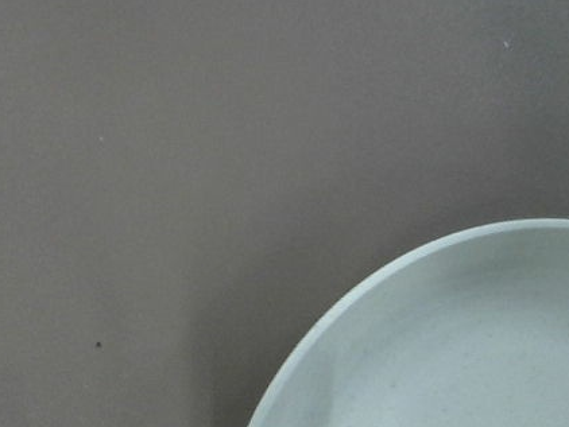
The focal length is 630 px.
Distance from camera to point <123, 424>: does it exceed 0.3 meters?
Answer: no
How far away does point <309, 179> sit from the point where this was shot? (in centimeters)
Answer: Depth: 20.4 centimeters.
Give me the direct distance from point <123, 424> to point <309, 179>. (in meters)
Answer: Best guess: 0.093 meters.
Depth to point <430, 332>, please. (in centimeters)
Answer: Roughly 19.2 centimeters.
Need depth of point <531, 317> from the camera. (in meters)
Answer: Depth: 0.199 meters.
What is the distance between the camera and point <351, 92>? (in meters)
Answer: I'd estimate 0.212 meters.
